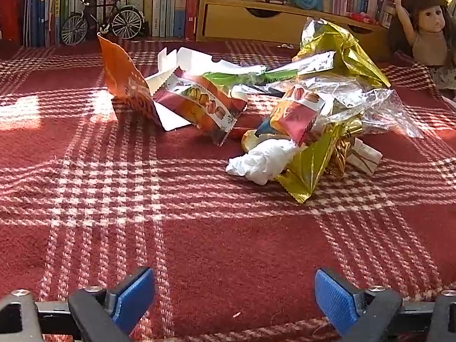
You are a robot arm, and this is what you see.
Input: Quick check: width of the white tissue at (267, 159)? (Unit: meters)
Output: around 0.030 metres
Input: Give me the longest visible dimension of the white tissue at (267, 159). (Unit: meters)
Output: around 0.053 metres
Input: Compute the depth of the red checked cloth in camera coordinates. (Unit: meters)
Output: around 0.245 metres
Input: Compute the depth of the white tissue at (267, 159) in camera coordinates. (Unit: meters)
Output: around 0.268 metres
